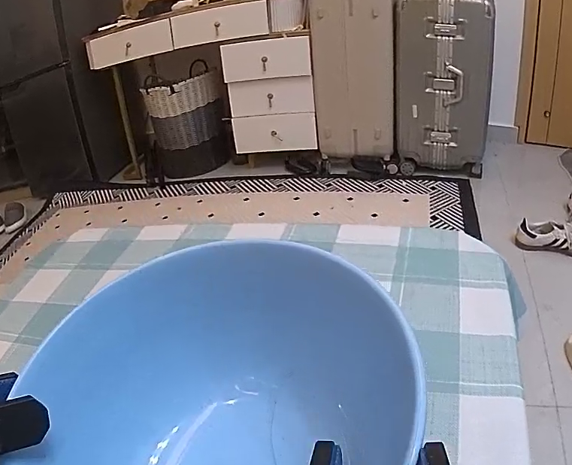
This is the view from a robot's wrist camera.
(1) From the camera, how far is pixel x=122, y=161?
[A] 12 ft
[B] 8 ft
Solution: [B] 8 ft
(2) Please report the distance between the lens and pixel x=397, y=174.
[A] 6 ft
[B] 3 ft
Solution: [A] 6 ft
(3) Distance from pixel x=330, y=60 to pixel x=397, y=174 (feet)? No need to be exact.
Solution: 2 ft
(4) What's the distance from my viewpoint to pixel x=149, y=171?
[A] 7 ft
[B] 4 ft
[C] 3 ft
Solution: [A] 7 ft
(5) Which is more close to camera, pixel x=206, y=395 or pixel x=330, y=60?
[A] pixel x=206, y=395
[B] pixel x=330, y=60
Solution: [A] pixel x=206, y=395
(6) Between pixel x=149, y=171 and pixel x=548, y=310, what's the distance?
[A] 6 ft
[B] 13 ft
Solution: [A] 6 ft
(7) Pixel x=548, y=310: more than 5 ft from the lens or not?
[A] No
[B] Yes
Solution: [A] No
